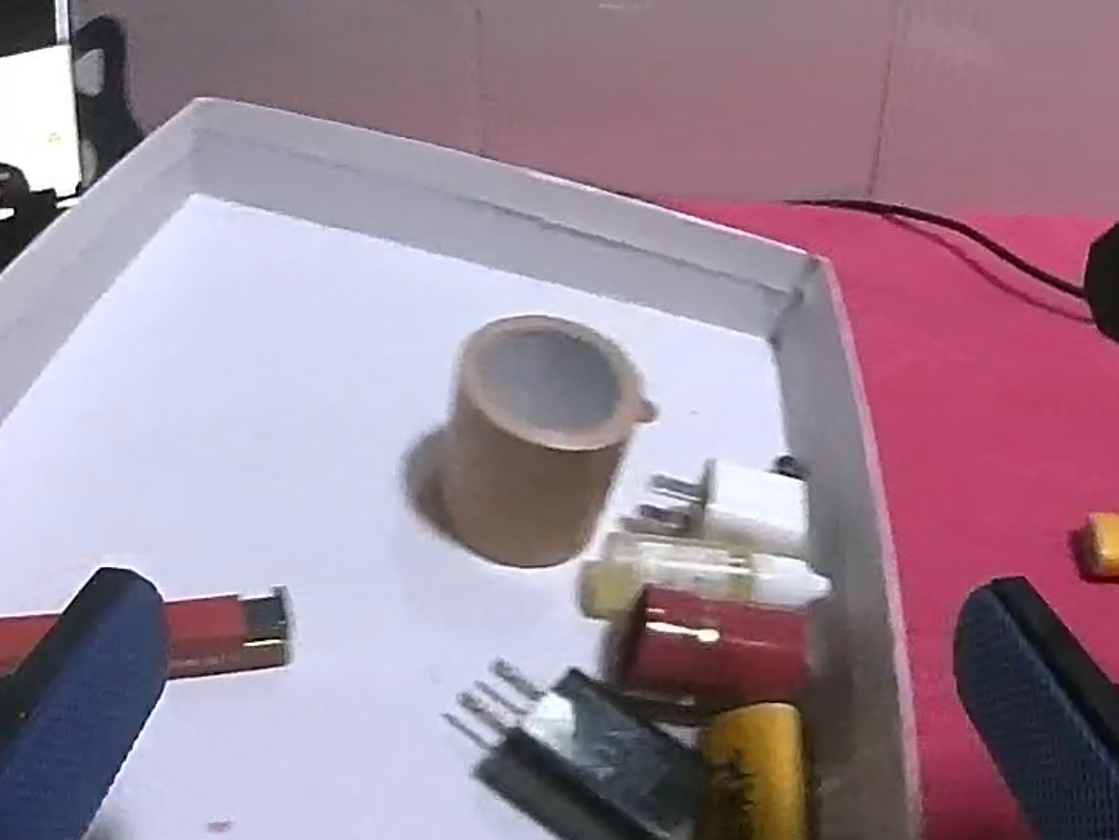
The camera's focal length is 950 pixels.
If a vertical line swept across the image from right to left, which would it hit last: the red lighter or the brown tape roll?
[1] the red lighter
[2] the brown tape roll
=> [1]
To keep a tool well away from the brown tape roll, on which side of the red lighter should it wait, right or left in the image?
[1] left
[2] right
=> [1]
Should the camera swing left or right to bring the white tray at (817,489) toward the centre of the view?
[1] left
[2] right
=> [2]
